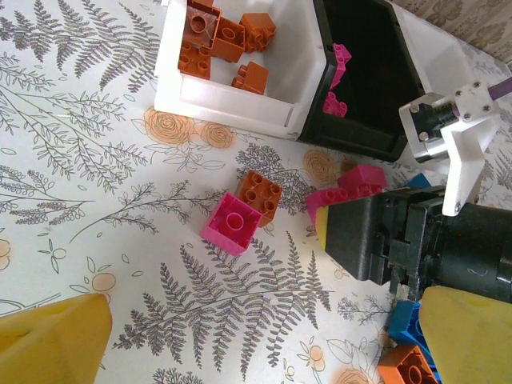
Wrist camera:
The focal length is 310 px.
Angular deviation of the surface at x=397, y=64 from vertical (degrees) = 2°
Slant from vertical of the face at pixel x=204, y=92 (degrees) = 48°
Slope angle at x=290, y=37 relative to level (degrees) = 88°
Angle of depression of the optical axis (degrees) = 54°
